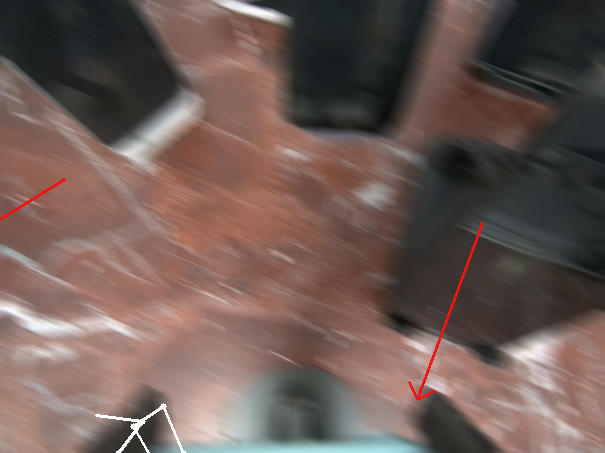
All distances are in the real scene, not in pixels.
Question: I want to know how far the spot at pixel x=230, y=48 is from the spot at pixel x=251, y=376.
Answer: 23.4 centimetres

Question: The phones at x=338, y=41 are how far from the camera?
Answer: 15.8 centimetres

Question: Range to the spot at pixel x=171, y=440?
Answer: 19.5 centimetres

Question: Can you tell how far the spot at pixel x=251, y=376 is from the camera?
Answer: 20.2 centimetres

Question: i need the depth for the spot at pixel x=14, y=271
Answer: 21.3 centimetres

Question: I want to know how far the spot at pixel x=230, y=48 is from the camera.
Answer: 24.5 centimetres

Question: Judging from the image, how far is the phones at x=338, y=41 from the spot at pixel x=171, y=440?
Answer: 24.7 centimetres

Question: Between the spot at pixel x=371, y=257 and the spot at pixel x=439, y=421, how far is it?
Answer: 13.6 centimetres

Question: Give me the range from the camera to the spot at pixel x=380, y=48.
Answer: 15.9 centimetres

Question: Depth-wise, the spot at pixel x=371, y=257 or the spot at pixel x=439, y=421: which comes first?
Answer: the spot at pixel x=439, y=421

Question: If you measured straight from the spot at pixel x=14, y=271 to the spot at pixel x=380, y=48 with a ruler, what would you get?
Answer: 28.3 centimetres

